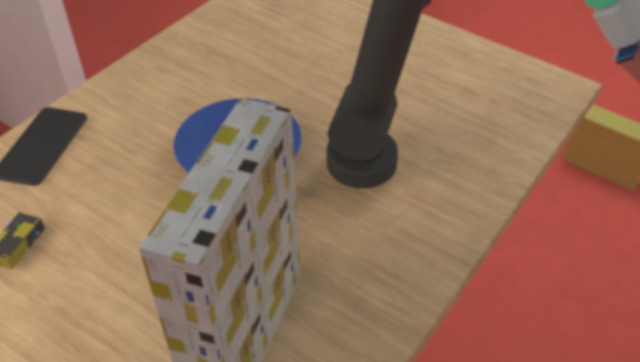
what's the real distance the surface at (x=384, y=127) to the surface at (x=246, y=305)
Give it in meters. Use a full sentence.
distance from the surface at (x=384, y=127) to the surface at (x=246, y=305) is roughly 0.344 m
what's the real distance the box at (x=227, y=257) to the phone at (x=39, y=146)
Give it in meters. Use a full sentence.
distance from the box at (x=227, y=257) to the phone at (x=39, y=146) is roughly 0.567 m
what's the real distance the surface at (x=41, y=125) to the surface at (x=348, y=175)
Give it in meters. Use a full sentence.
distance from the surface at (x=41, y=125) to the surface at (x=348, y=175) is roughly 0.485 m
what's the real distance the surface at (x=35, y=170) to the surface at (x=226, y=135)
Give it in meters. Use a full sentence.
distance from the surface at (x=35, y=170) to the surface at (x=226, y=135) is roughly 0.485 m
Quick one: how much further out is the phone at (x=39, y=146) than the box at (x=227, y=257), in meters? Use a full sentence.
Relative to the box at (x=227, y=257), the phone at (x=39, y=146) is further back by 0.444 m.
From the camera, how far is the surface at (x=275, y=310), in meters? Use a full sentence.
Relative to the camera, the surface at (x=275, y=310) sits at a depth of 0.911 m.
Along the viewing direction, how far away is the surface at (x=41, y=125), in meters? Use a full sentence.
Measured from the camera, the surface at (x=41, y=125) is 1.187 m away.
